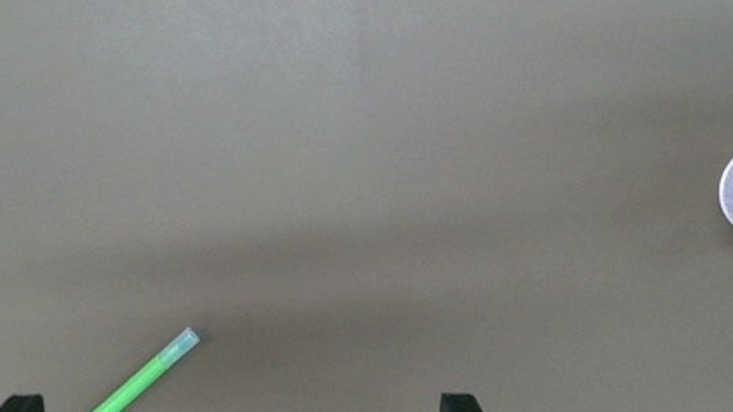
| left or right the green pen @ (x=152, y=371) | left |
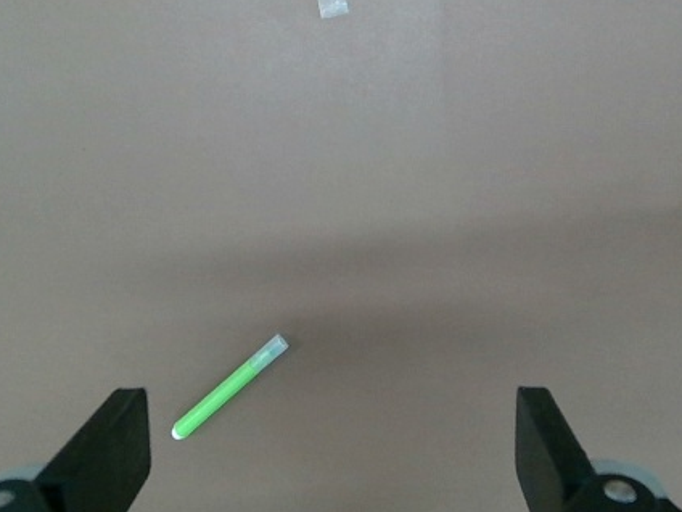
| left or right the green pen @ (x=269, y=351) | left |
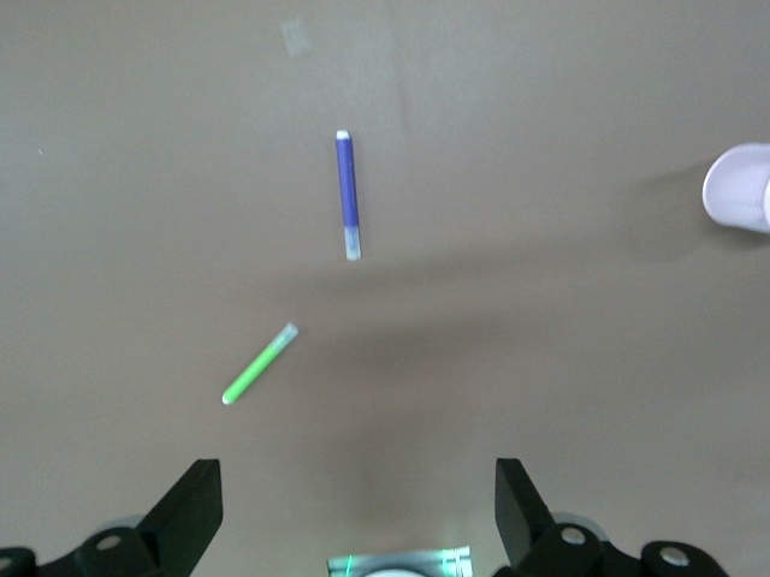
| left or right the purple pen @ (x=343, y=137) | left |
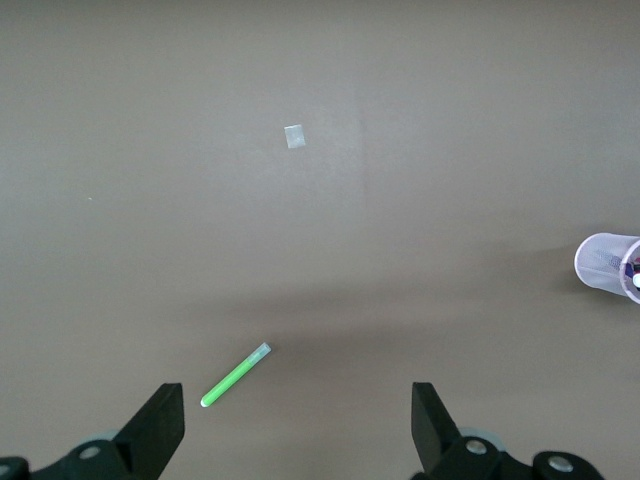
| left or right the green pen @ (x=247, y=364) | left |
